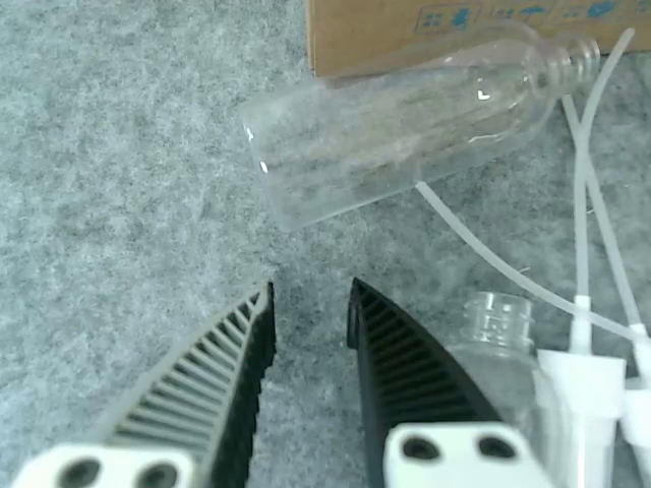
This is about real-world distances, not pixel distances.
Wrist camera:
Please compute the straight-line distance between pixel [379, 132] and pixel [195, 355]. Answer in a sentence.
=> I'd say 10 centimeters.
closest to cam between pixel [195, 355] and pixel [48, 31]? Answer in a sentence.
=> Pixel [195, 355] is closer.
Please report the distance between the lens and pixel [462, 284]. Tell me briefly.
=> About 16 centimeters.
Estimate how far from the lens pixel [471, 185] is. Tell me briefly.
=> 17 centimeters or so.
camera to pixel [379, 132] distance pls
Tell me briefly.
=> About 16 centimeters.
